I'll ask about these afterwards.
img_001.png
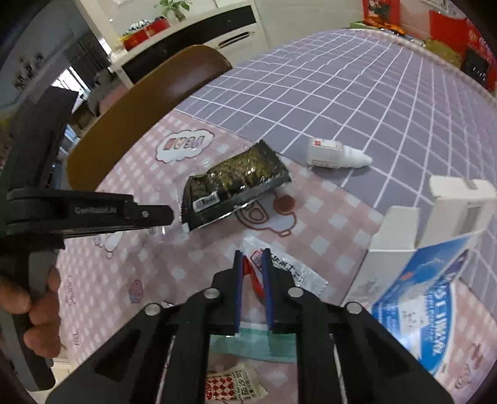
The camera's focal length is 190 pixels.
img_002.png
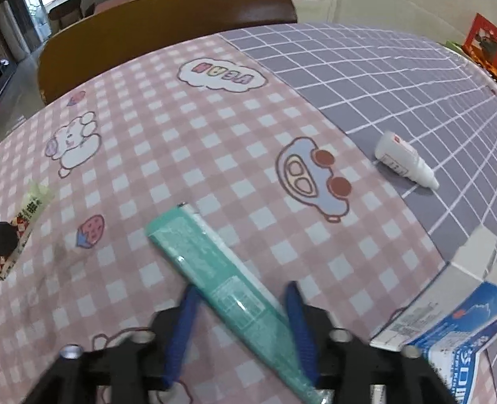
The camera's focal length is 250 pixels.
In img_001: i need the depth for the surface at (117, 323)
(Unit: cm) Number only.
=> 14.3
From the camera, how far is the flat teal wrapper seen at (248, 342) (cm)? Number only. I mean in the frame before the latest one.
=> 11.1
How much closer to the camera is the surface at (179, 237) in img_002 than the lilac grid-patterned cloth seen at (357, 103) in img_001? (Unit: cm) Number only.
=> 5.7
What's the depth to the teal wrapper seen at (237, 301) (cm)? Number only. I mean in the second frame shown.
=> 11.6
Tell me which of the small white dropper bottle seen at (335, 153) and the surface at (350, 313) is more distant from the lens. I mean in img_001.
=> small white dropper bottle seen at (335, 153)
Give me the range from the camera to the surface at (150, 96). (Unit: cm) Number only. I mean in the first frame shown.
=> 30.4
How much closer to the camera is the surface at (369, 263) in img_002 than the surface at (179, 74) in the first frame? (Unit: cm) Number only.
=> 18.6
